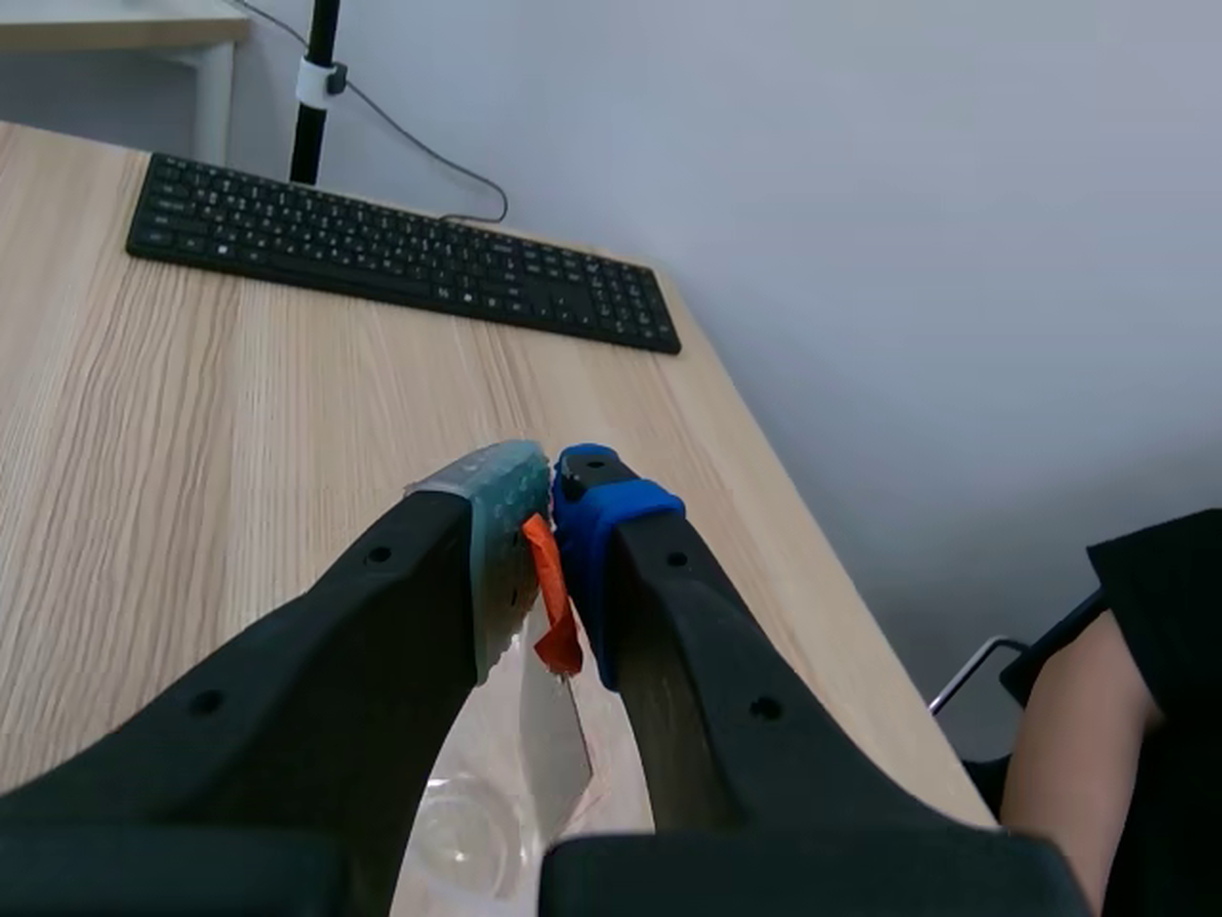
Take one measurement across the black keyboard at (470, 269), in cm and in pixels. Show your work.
Physical size ≈ 40.6 cm
Edge pixels: (139, 203), (665, 308)
Apparent size = √((665 − 139)² + (308 − 203)²) = 536 px
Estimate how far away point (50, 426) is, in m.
0.365
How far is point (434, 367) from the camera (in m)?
0.514
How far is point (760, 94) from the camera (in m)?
0.652
